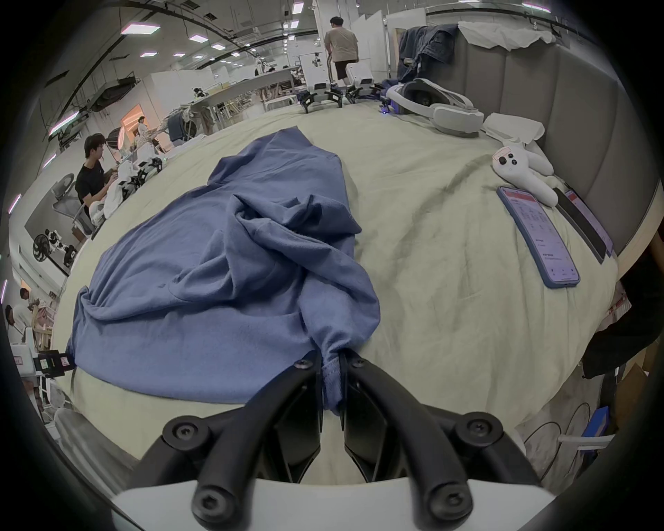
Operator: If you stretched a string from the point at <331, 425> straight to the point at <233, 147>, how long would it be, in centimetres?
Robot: 61.6
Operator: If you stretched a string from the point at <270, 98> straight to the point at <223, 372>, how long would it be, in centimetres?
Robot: 658.5
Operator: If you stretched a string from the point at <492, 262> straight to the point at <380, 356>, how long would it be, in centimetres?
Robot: 13.6
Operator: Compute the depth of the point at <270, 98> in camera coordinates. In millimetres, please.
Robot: 4125
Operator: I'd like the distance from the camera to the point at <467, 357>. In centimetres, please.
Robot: 10.5
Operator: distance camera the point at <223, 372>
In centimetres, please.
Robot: 11.9
